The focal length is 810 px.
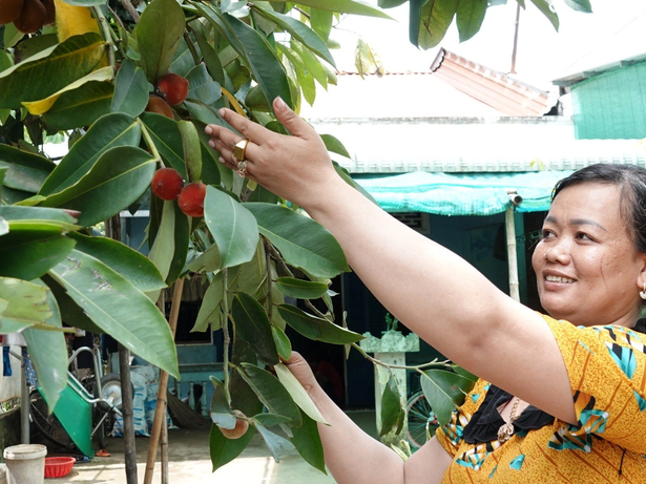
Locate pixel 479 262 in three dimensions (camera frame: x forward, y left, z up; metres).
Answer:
(7.76, -1.46, -0.19)

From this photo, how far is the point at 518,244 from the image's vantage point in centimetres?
735

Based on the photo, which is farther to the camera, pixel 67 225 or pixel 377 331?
pixel 377 331

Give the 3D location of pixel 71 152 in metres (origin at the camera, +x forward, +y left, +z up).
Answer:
(0.59, 0.19, 0.07)

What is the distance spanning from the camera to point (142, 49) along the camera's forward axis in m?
0.71

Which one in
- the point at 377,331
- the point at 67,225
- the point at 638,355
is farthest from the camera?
the point at 377,331

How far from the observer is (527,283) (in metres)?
6.97

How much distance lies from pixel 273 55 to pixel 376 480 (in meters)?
0.86

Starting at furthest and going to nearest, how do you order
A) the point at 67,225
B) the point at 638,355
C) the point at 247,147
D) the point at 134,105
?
the point at 638,355 → the point at 247,147 → the point at 134,105 → the point at 67,225

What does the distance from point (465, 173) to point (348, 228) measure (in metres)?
5.02

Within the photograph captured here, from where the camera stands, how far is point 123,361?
2069 mm

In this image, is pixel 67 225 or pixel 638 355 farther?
pixel 638 355

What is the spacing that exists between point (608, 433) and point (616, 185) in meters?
0.39

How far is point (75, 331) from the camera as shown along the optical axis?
18.4 inches

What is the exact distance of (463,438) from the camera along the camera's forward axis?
1288 millimetres

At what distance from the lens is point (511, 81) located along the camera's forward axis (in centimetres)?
866

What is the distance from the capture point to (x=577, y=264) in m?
1.21

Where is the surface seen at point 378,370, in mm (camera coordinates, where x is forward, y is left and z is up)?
(1180, -79, -183)

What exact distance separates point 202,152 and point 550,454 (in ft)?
2.19

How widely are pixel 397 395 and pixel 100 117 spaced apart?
605mm

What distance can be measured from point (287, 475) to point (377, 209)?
5.05m

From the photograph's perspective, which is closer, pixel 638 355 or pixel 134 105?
pixel 134 105

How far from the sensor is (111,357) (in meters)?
7.43
